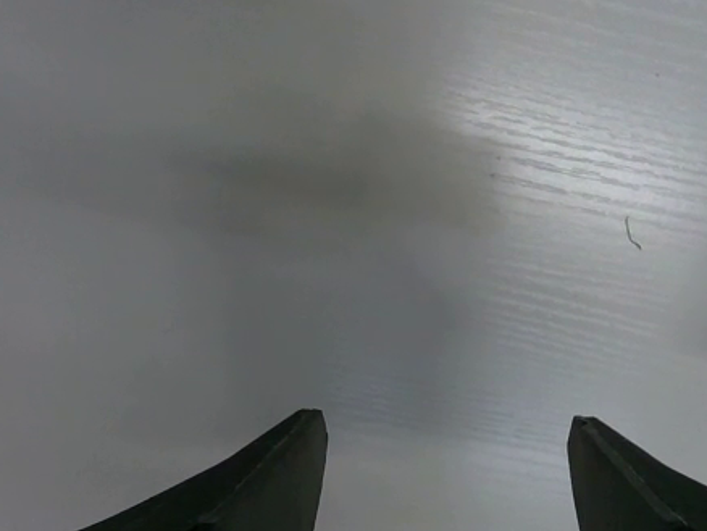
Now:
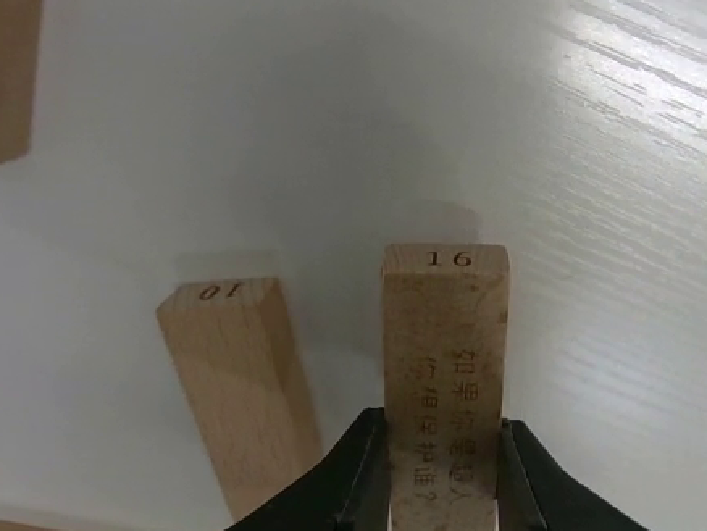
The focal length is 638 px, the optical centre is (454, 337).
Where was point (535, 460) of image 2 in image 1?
on the gripper
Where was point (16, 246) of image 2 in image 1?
out of view
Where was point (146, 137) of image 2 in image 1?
out of view
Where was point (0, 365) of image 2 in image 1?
out of view
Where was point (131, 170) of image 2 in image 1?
out of view
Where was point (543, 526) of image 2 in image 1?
on the gripper
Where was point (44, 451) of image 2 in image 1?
out of view
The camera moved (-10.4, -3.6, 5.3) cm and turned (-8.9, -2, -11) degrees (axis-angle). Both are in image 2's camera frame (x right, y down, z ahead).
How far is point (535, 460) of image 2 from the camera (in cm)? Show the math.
Match in image 1: it moves with the camera, so can't triangulate
Estimated depth ≈ 11.1 cm
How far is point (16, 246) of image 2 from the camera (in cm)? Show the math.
Match in image 1: out of view, so can't triangulate
Estimated depth ≈ 14.6 cm
